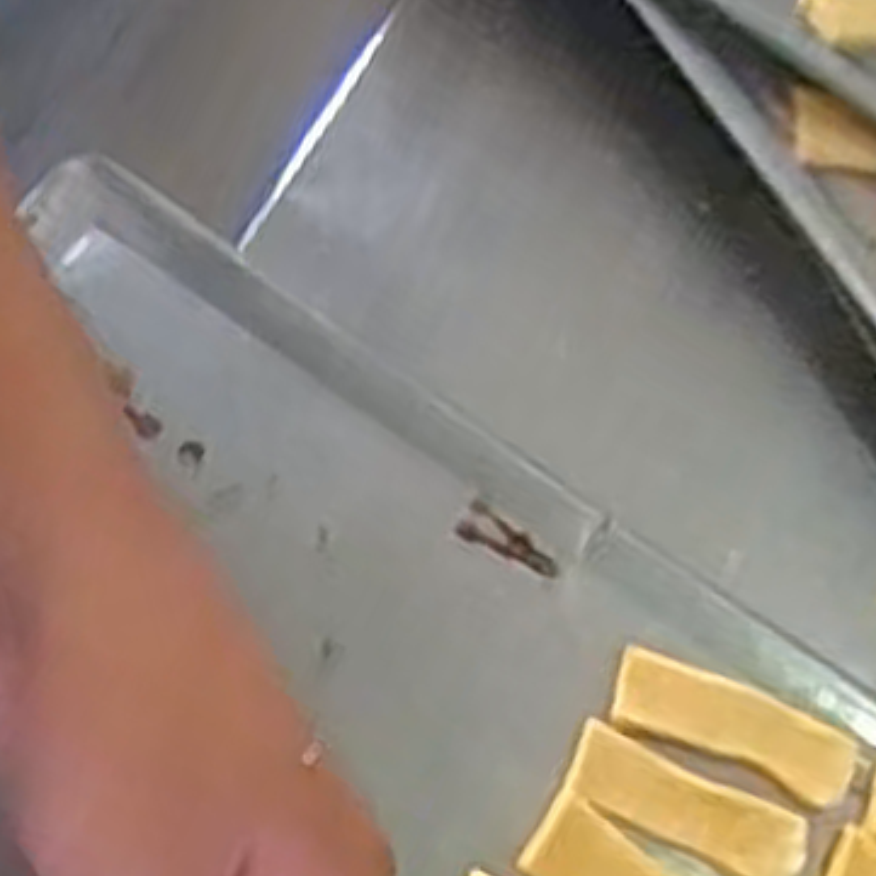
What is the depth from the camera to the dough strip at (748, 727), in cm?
42.5
